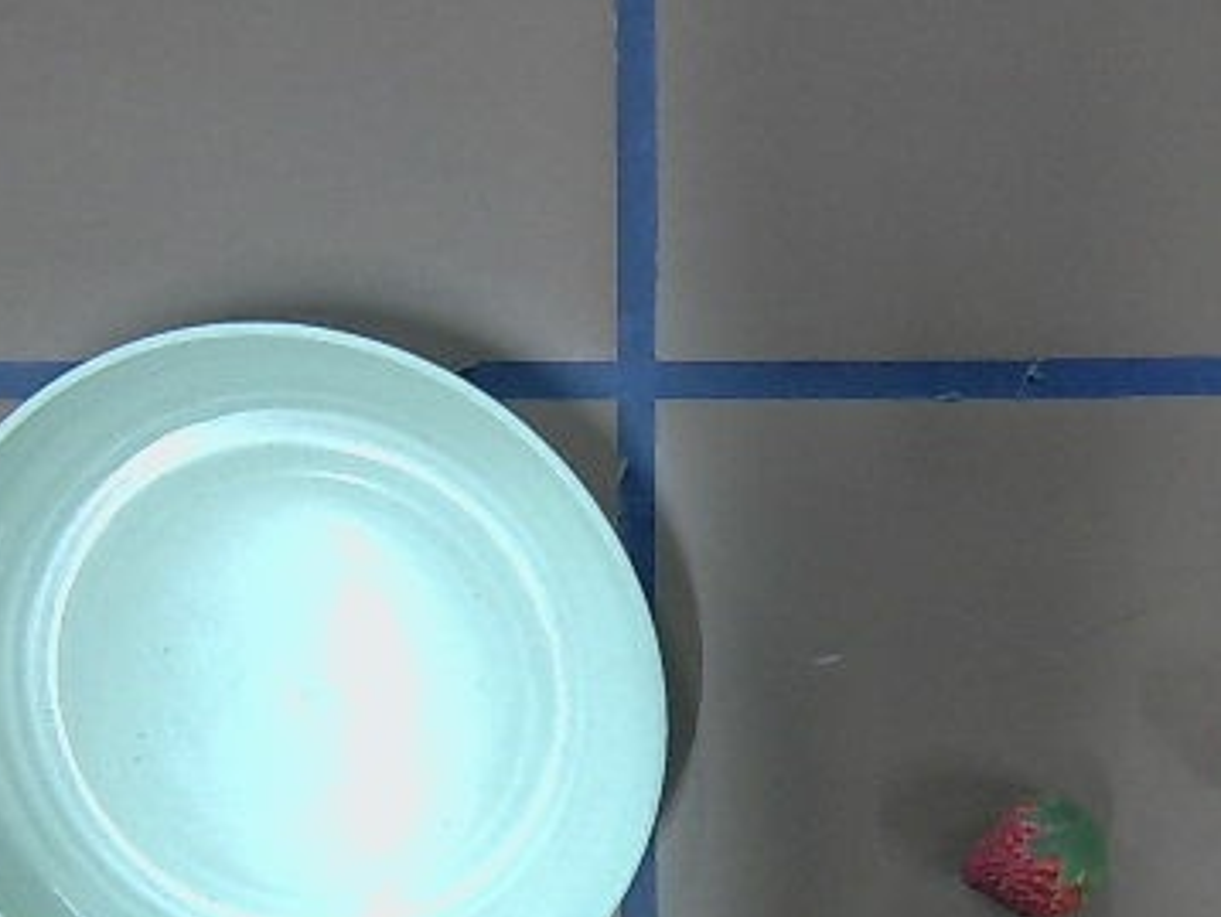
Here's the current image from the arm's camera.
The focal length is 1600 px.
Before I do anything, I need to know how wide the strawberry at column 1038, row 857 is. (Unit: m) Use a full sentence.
The strawberry at column 1038, row 857 is approximately 0.030 m in width.
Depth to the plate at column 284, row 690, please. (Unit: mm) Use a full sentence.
The camera sees the plate at column 284, row 690 at a depth of 423 mm.
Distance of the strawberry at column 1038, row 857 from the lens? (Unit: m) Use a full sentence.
Measured from the camera, the strawberry at column 1038, row 857 is 0.409 m away.
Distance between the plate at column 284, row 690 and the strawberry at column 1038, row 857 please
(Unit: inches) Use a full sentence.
The plate at column 284, row 690 and the strawberry at column 1038, row 857 sit about 7.9 in from each other.
